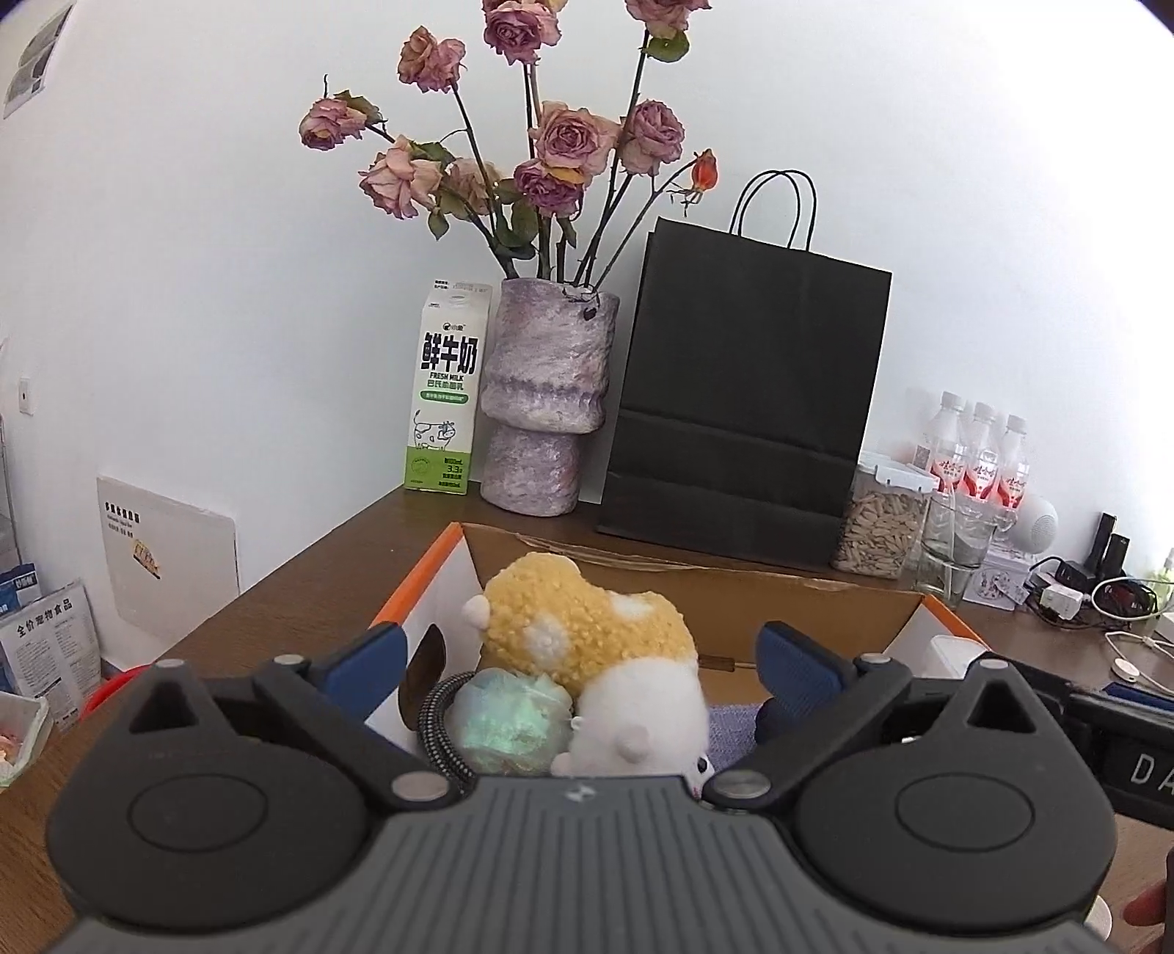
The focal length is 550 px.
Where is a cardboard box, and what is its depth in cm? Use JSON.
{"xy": [723, 607], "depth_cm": 33.2}
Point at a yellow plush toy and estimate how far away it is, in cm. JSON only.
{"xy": [540, 617], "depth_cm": 22.6}
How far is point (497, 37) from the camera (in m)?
0.321
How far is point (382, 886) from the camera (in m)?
0.040
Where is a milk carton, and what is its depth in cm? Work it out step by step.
Location: (450, 352)
Edges: (432, 490), (459, 283)
Size in the image = √((459 − 432)² + (490 − 283)²) = 209 px
Physical size ≈ 22.8 cm
Depth = focal length × physical size / size in the image = 550 × 22.8 / 209 = 60.0 cm
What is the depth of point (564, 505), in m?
0.588
